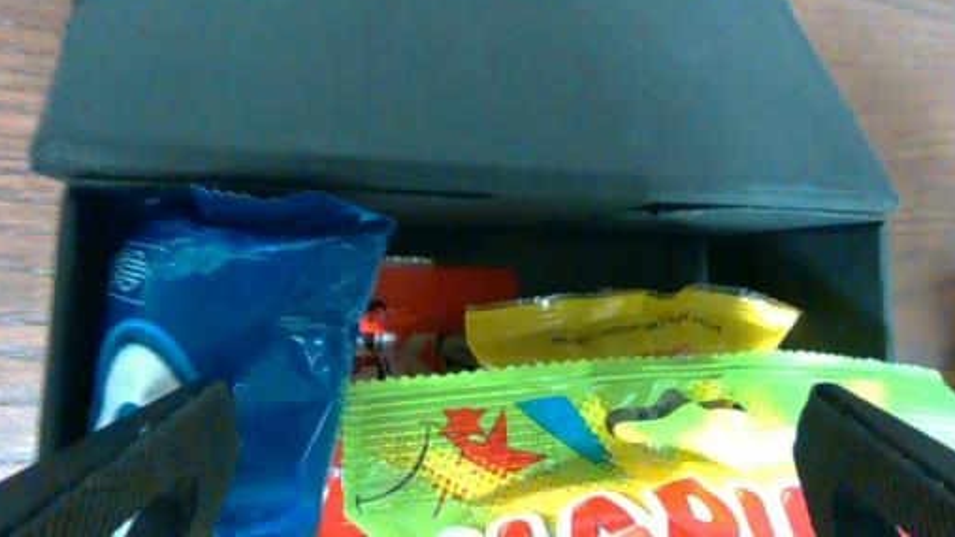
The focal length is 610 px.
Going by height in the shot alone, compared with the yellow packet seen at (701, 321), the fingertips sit lower.
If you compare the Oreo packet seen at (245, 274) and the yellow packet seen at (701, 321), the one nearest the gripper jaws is the Oreo packet.
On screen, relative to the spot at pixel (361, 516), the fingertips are higher.
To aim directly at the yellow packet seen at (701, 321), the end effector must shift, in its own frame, down.
